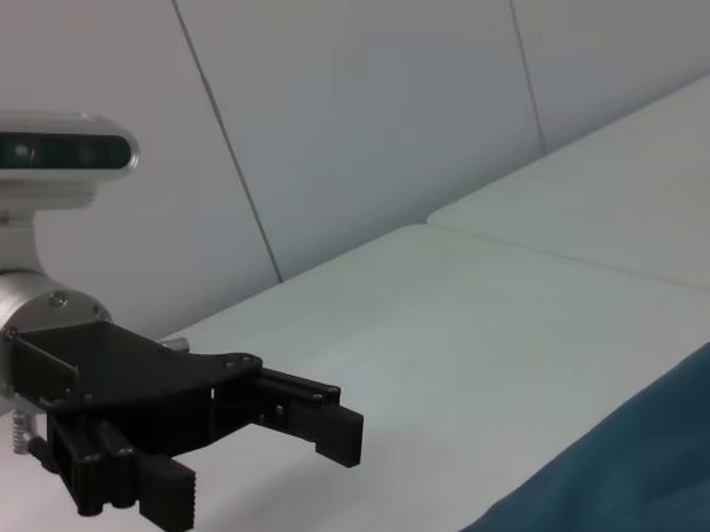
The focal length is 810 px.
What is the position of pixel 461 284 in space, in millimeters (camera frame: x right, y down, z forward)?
(98, 17, 742)

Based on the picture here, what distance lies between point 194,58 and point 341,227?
257mm

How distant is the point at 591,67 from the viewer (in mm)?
1065

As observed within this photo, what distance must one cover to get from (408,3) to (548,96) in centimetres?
23.5

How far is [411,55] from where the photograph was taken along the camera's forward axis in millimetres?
956

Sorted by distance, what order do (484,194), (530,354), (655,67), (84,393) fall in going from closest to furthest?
(84,393)
(530,354)
(484,194)
(655,67)

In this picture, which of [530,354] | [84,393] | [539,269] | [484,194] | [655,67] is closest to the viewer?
[84,393]

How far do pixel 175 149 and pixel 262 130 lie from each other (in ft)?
0.321

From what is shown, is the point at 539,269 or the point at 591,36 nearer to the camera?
the point at 539,269

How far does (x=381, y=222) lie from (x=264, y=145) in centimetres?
17.8

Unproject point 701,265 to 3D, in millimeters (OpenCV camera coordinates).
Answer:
(265, -1, 616)

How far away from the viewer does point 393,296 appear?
30.28 inches

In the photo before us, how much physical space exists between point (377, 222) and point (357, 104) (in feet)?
0.473

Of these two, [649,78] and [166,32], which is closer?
[166,32]

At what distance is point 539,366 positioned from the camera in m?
0.560

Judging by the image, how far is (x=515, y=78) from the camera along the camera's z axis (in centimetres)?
102.3

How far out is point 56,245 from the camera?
84.1 cm

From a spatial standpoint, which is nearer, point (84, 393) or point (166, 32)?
point (84, 393)

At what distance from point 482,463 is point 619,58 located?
768 millimetres

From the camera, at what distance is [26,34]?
0.783 m

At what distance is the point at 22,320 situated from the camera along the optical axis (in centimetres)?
38.7

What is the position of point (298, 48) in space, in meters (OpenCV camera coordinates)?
(-0.062, -0.239, 0.897)

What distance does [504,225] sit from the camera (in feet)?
2.776
